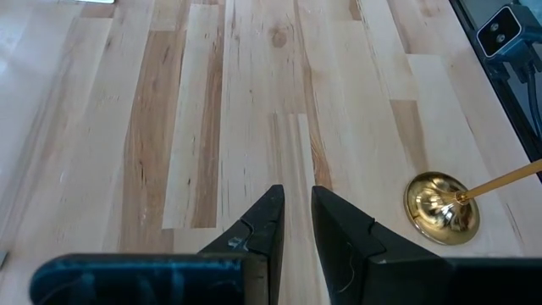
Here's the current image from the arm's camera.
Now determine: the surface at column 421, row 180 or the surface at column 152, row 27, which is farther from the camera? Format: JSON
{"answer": "surface at column 152, row 27"}
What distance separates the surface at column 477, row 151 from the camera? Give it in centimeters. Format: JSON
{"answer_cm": 28.8}
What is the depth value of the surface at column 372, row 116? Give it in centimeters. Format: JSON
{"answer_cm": 29.5}
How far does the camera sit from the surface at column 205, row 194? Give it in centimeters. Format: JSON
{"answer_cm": 24.2}
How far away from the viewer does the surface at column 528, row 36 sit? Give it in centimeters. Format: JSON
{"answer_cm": 29.8}
